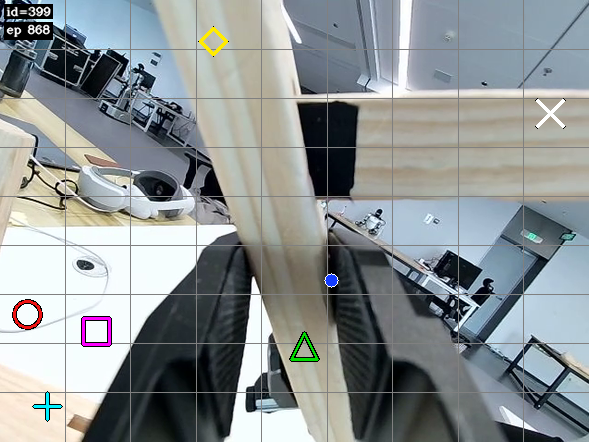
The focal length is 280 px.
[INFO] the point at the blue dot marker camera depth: 3.3 inches
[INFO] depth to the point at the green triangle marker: 3.9 inches
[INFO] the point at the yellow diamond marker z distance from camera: 2.5 inches
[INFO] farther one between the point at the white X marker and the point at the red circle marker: The point at the red circle marker
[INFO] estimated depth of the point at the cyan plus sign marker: 9.8 inches
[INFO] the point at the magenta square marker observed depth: 15.0 inches
